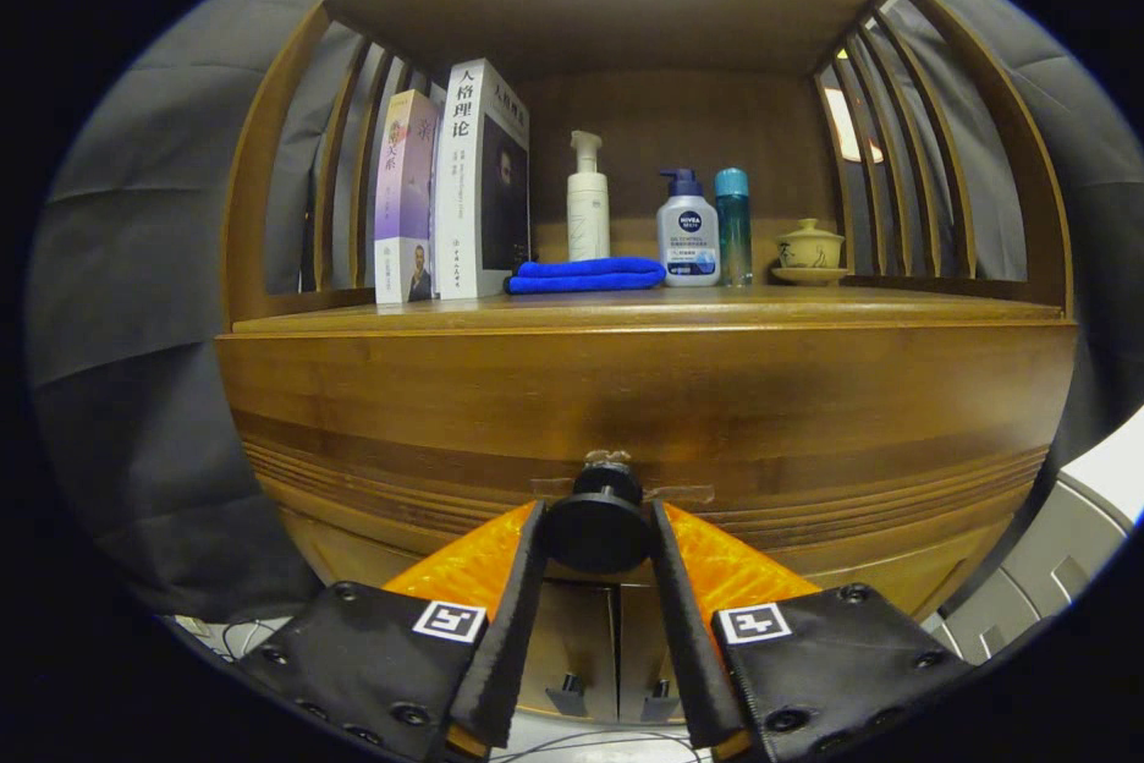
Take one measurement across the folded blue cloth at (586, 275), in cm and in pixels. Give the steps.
Real size ≈ 13.5 cm
Edges: (508, 279), (665, 271)
Size in the image = sqrt((665 - 508)^2 + (279 - 271)^2) = 157 px
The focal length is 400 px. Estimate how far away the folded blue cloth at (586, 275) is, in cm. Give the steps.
Distance from the camera = focal length * real size / size in the image = 400 * 13.5 / 157 = 34.4 cm
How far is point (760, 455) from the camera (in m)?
0.14
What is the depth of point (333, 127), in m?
0.25
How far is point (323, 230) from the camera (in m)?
0.26
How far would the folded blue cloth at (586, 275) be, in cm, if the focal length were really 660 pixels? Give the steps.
Distance from the camera = focal length * real size / size in the image = 660 * 13.5 / 157 = 56.8 cm
